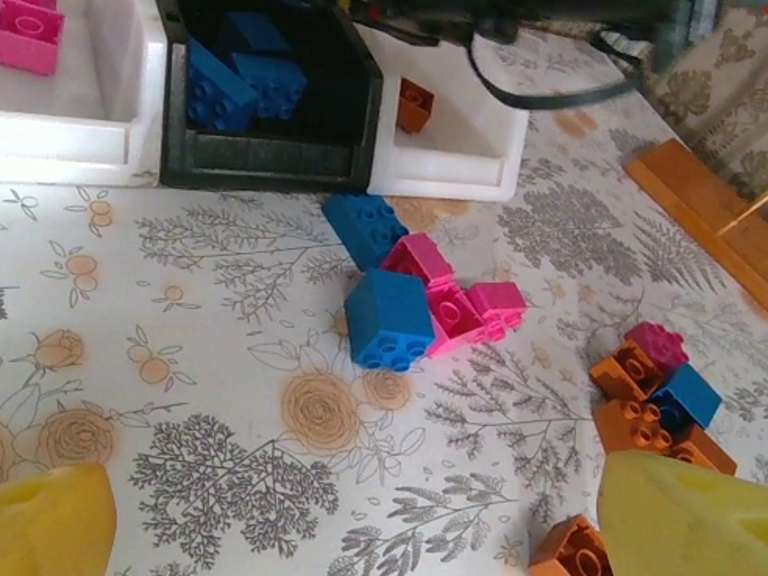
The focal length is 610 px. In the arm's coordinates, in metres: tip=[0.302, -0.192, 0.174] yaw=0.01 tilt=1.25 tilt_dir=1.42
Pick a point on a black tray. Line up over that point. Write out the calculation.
Black tray: at (261, 158)
Where the gripper would land: below the picture
Offset right in the picture: about 0.000 m
Offset up in the picture: about 0.218 m
Picture right, in the arm's axes = (cos(yaw), sin(yaw)) = (cos(0.01), sin(0.01)) = (1.000, 0.010)
Picture up, in the arm's axes = (-sin(yaw), cos(yaw)) = (-0.010, 1.000)
Move = offset right * picture right + offset up * picture up = 0.000 * (1.000, 0.010) + 0.218 * (-0.010, 1.000) = (-0.002, 0.218) m
New position = tip + move = (0.302, -0.192) + (-0.002, 0.218) = (0.300, 0.026) m
Distance to move = sqrt((-0.002)^2 + 0.218^2) = 0.218 m
Lined up before the move (within 0.02 m)? 0.218 >= 0.02, so no
